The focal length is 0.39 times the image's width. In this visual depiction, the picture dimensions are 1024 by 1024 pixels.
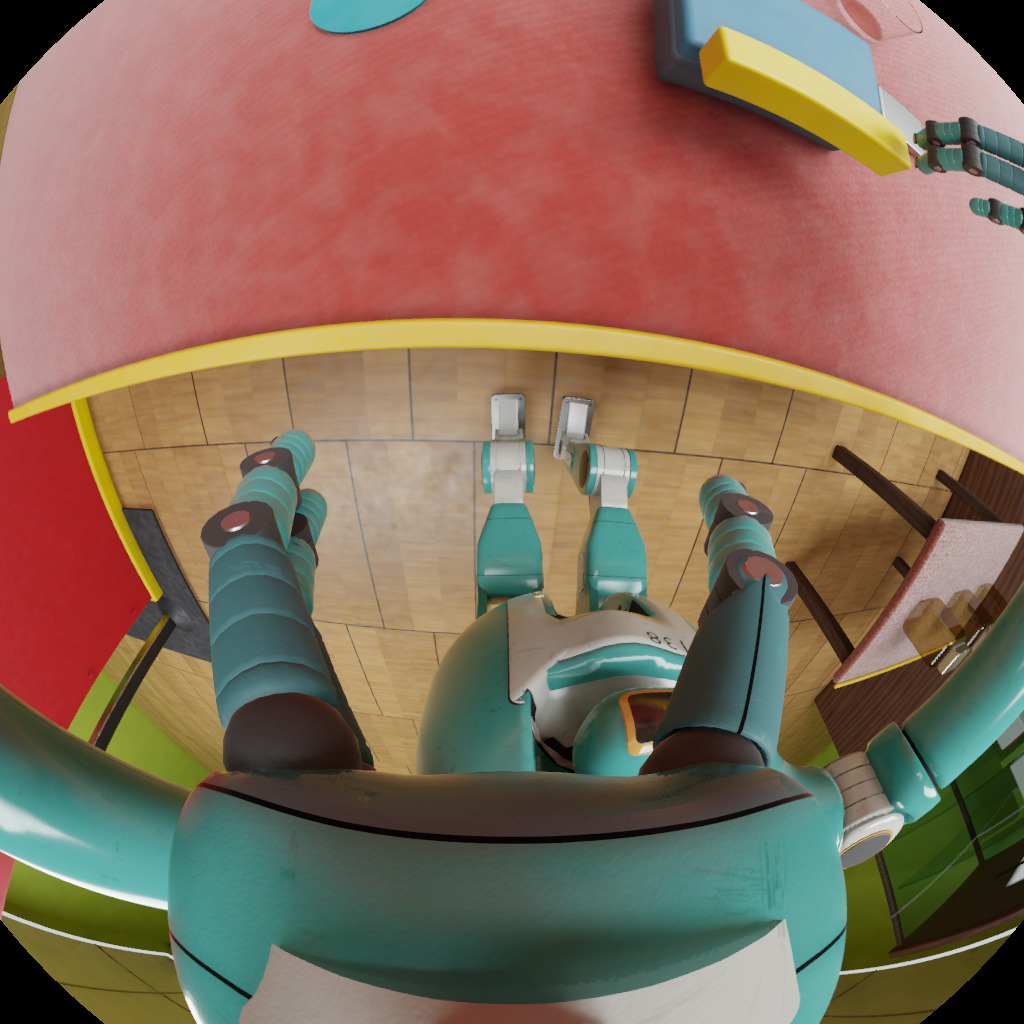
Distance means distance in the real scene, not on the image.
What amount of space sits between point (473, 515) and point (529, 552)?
713 millimetres

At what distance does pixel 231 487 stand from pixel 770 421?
78.68 inches

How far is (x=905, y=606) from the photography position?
797 millimetres

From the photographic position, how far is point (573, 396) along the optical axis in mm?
1114

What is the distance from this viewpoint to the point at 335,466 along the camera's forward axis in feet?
4.036

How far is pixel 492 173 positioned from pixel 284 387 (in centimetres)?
110.9

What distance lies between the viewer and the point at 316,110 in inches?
7.10

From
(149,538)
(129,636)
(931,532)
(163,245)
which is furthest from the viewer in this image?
(129,636)

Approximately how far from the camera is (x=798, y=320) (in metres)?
0.284

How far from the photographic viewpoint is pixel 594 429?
1170 millimetres

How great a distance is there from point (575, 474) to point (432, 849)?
84.9 centimetres

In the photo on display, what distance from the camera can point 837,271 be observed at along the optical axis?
248 mm

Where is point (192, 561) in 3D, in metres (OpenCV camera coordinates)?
(-1.566, 0.243, 1.480)

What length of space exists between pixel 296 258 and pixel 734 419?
1277 mm

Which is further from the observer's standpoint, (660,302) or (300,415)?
(300,415)

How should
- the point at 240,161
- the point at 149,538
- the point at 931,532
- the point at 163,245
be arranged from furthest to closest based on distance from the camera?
the point at 149,538, the point at 931,532, the point at 163,245, the point at 240,161

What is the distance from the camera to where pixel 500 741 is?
0.254 meters

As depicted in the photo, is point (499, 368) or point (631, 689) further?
point (499, 368)

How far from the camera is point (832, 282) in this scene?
25.6cm

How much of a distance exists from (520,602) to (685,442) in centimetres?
98.3

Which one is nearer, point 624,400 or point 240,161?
point 240,161

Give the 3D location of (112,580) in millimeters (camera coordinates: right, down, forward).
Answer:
(-1988, 341, 1218)

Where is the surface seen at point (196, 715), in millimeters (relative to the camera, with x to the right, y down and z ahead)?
(-3043, 1963, 2581)
